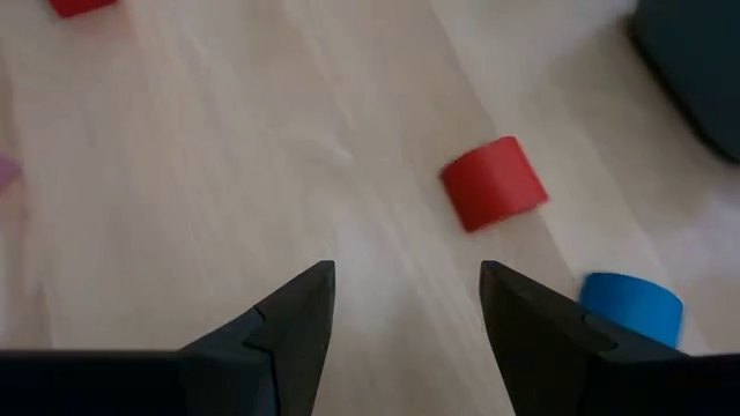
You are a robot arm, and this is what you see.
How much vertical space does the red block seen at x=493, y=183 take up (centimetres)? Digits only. 2.0
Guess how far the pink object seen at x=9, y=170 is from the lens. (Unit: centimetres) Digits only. 12.8
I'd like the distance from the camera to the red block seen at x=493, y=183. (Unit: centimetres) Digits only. 14.4
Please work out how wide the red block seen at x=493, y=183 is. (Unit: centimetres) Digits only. 3.4
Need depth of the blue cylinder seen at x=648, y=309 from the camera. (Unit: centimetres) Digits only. 13.7
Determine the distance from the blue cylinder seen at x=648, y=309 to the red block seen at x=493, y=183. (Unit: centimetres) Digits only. 7.3
